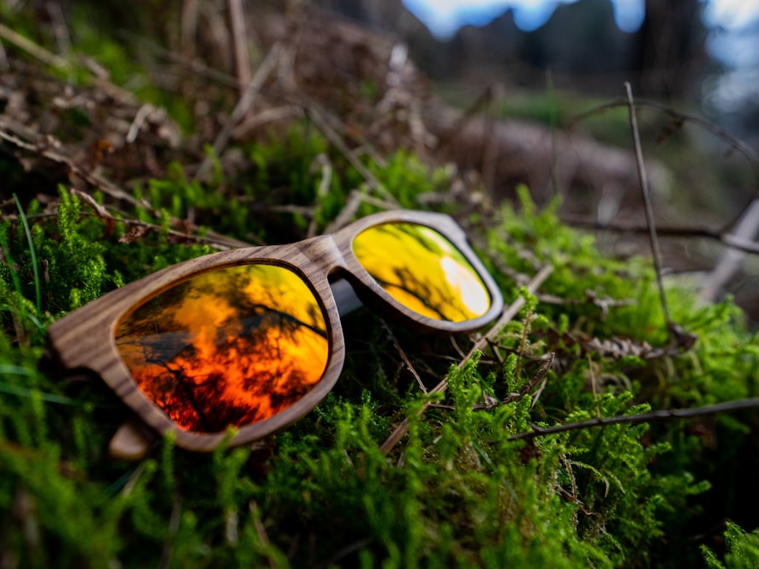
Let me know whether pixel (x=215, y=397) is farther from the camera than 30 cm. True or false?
False.
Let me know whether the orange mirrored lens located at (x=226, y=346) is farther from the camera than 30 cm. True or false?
False.
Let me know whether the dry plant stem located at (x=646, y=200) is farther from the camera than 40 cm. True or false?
False.
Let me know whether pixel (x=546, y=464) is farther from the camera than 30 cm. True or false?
False.
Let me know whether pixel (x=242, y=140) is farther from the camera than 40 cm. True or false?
False.
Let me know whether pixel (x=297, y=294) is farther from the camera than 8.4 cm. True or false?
True.
